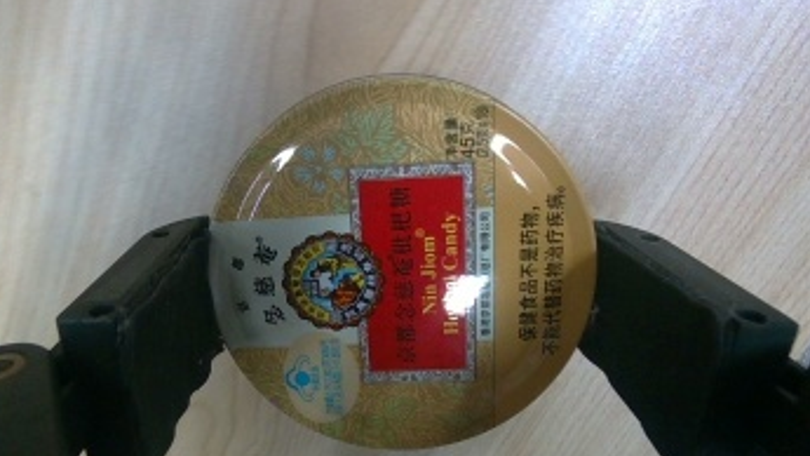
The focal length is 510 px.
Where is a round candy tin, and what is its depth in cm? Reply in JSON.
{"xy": [402, 264], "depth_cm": 8.6}
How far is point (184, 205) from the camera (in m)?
0.13
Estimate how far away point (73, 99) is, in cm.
12.4
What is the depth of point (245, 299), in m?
0.09
